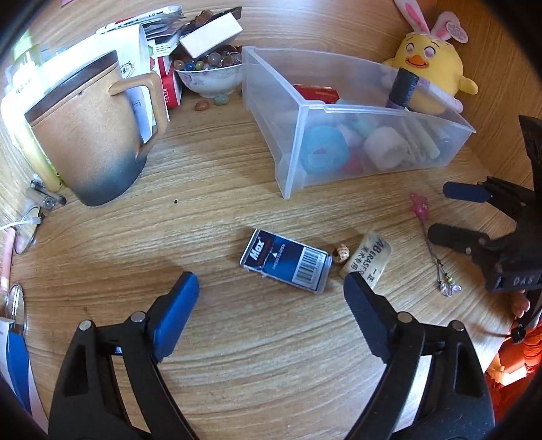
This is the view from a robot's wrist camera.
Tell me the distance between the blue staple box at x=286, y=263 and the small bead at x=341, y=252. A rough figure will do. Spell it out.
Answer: Four centimetres.
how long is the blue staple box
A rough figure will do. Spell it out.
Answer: Five centimetres.
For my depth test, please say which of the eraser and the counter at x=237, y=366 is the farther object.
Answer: The eraser.
